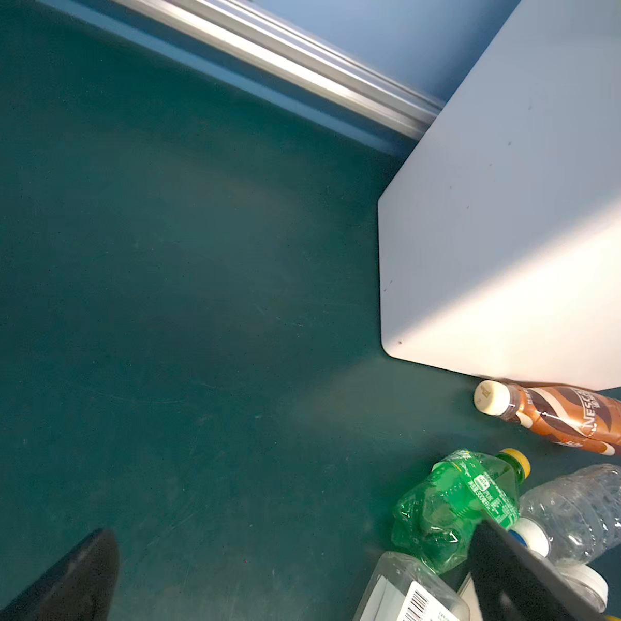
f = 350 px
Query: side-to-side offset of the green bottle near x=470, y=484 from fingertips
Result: For the green bottle: 0.154 m to the right.
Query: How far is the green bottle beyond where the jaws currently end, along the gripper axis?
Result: Roughly 0.145 m ahead of the tips.
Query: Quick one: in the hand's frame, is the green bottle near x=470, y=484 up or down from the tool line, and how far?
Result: Go 0.147 m down.
